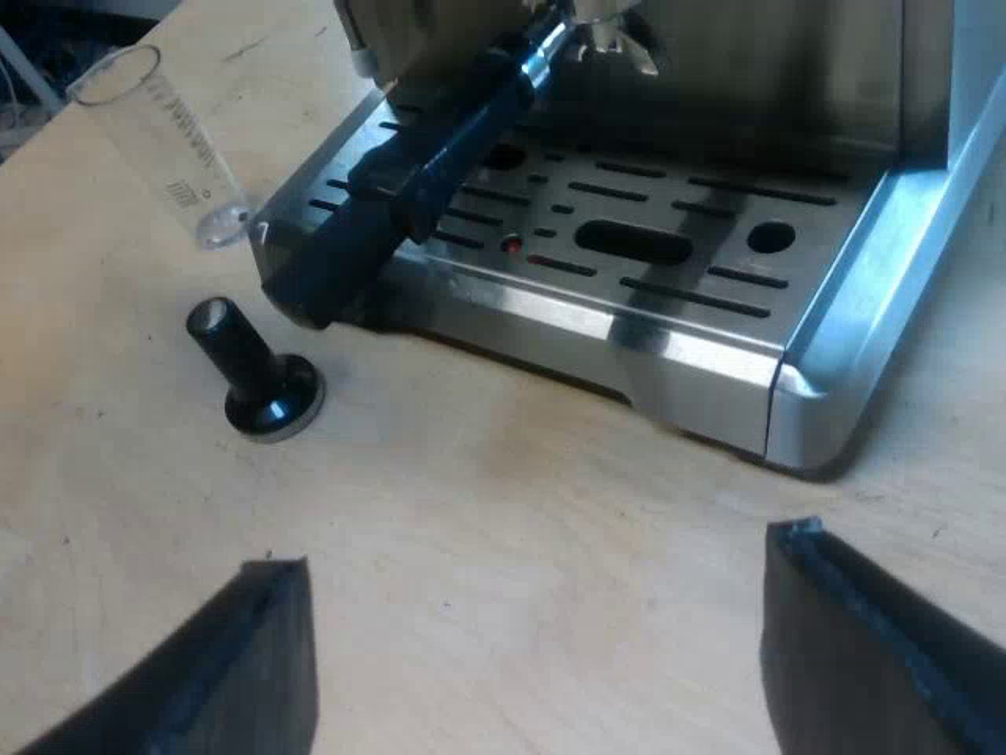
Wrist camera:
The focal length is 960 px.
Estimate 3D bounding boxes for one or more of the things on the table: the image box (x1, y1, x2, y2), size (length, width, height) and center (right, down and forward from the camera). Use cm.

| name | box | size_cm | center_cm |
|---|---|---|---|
| black coffee tamper | [187, 297, 325, 444] | [4.7, 3.4, 7.1] | [-11.9, -0.2, 46.8] |

